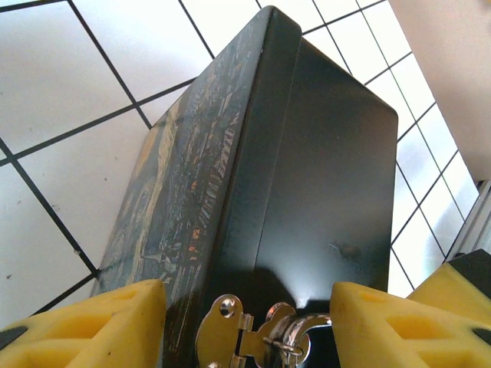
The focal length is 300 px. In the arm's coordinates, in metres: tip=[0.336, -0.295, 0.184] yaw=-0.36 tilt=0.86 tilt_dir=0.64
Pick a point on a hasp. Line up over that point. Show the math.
Hasp: pixel (231, 337)
Going straight down, the gripper lands at: (248, 296)
Error right in the picture ≈ -0.008 m
Error up in the picture ≈ -0.010 m
Picture right, in the arm's axes = (cos(yaw), sin(yaw)) = (cos(-0.36), sin(-0.36)) = (0.936, -0.352)
Picture up, in the arm's axes = (-sin(yaw), cos(yaw)) = (0.352, 0.936)
Move = error right × picture right + error up × picture up = -0.008 × (0.936, -0.352) + (-0.010) × (0.352, 0.936) = (-0.011, -0.007) m
Goal = tip + move = (0.336, -0.295) + (-0.011, -0.007) = (0.325, -0.302) m
Distance to move = √((-0.011)² + (-0.007)²) = 0.013 m
Lined up before the move (within 0.02 m)? 0.013 < 0.02, so yes
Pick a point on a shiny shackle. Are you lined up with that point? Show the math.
Shiny shackle: pixel (301, 329)
Going straight down, the gripper lands at: (248, 296)
Error right in the picture ≈ 0.013 m
Error up in the picture ≈ -0.010 m
Picture right, in the arm's axes = (cos(yaw), sin(yaw)) = (cos(-0.36), sin(-0.36)) = (0.936, -0.352)
Picture up, in the arm's axes = (-sin(yaw), cos(yaw)) = (0.352, 0.936)
Move = error right × picture right + error up × picture up = 0.013 × (0.936, -0.352) + (-0.010) × (0.352, 0.936) = (0.009, -0.014) m
Goal = tip + move = (0.336, -0.295) + (0.009, -0.014) = (0.345, -0.309) m
Distance to move = √(0.009² + (-0.014)²) = 0.017 m
Lined up (within 0.02 m)? 0.017 < 0.02, so yes
